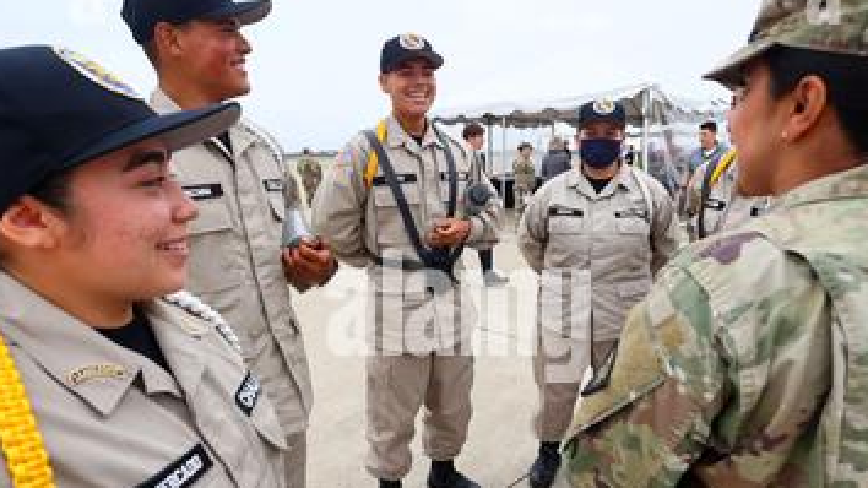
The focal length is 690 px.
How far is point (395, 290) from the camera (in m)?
2.111
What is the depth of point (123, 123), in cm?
96.9
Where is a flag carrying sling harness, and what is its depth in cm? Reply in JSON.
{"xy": [403, 204], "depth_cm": 206.9}
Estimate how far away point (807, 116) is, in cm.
97.9
